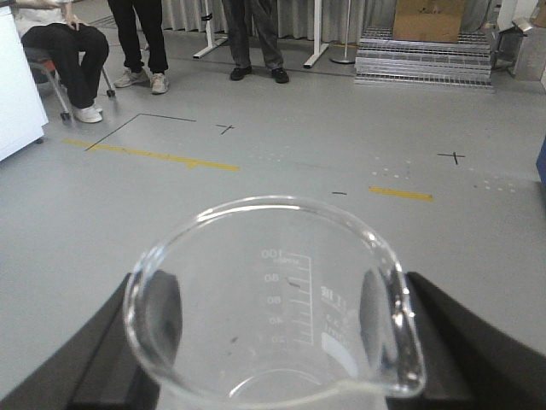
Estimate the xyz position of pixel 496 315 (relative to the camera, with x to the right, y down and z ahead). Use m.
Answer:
(0.739, 0.412, 1.394)

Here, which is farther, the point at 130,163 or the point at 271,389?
the point at 130,163

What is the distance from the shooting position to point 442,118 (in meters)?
2.671

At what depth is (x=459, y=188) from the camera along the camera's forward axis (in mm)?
2018

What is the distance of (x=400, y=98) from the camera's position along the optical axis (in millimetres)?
2951

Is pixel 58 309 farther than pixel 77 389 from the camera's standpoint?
Yes

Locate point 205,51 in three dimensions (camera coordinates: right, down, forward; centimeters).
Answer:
(-61.9, -129.0, 393.6)

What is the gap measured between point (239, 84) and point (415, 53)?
1382 millimetres

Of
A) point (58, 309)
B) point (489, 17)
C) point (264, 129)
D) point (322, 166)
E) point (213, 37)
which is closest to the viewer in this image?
point (58, 309)

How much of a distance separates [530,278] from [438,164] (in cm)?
81.8

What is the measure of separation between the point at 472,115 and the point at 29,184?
2.582m

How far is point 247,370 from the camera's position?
0.150 meters

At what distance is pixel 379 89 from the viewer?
3115 millimetres

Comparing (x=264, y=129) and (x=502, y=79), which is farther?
(x=502, y=79)

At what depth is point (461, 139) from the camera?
242.6cm

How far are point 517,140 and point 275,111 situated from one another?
1450 mm

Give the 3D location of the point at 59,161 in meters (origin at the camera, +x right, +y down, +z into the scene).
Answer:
(-1.169, -0.161, 2.341)

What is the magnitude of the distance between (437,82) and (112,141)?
232.3cm

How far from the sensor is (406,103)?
287.8 centimetres

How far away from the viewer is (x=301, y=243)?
13.9 cm

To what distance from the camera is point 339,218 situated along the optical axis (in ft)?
0.442

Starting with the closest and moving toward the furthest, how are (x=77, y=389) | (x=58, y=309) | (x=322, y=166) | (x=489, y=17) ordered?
1. (x=77, y=389)
2. (x=58, y=309)
3. (x=322, y=166)
4. (x=489, y=17)

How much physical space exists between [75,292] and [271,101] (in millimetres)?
1899
